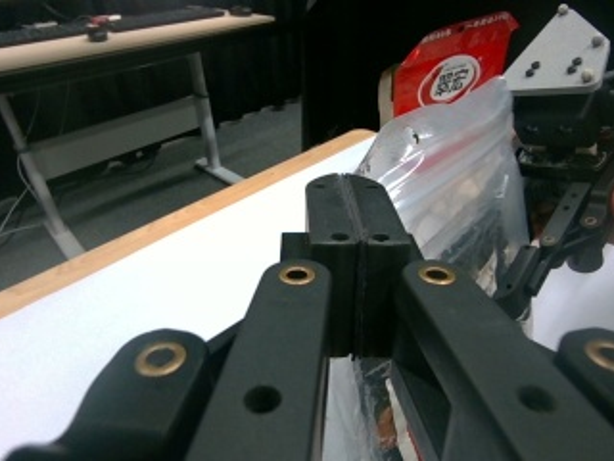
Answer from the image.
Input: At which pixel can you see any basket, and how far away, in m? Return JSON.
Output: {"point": null, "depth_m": null}
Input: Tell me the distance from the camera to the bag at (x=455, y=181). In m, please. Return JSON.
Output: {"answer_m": 0.165}
